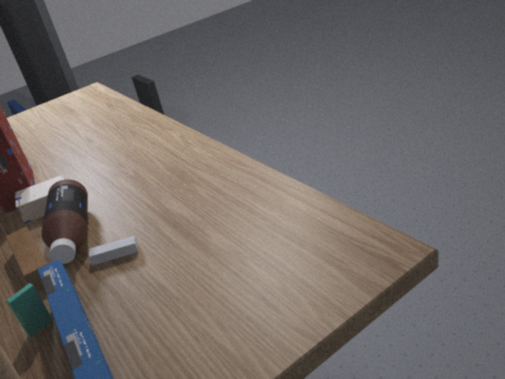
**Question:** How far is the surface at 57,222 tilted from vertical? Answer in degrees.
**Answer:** 62 degrees.

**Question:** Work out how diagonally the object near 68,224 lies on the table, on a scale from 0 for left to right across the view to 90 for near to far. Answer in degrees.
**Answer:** 75 degrees.

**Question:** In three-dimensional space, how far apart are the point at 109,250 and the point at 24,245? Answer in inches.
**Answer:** 4.8 inches.

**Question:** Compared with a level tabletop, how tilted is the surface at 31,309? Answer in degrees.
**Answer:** 90 degrees.

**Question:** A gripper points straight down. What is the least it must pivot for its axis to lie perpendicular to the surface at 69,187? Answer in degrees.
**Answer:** 26 degrees.

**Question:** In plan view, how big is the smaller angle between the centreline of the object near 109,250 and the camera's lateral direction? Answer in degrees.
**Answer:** 13 degrees.

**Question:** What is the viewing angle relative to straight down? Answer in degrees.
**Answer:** 58 degrees.

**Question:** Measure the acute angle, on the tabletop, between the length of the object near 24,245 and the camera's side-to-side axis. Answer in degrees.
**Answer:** 55 degrees.

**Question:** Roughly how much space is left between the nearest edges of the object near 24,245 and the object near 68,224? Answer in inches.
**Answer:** 0.3 inches.

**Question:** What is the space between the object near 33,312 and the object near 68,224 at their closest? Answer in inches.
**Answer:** 3.0 inches.

